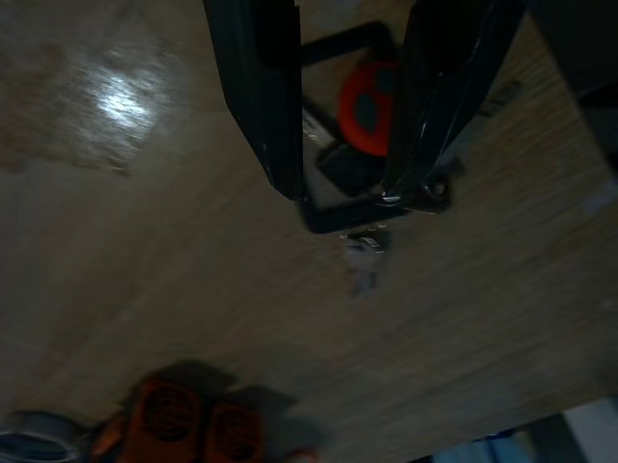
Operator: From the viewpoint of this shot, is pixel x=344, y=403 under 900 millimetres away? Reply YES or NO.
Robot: YES
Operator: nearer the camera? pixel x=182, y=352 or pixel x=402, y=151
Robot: Pixel x=402, y=151
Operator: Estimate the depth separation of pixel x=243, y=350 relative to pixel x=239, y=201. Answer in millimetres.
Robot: 113 millimetres
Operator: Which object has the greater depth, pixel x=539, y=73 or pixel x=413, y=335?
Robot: Pixel x=413, y=335
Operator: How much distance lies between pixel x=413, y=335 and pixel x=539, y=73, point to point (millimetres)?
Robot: 220 millimetres
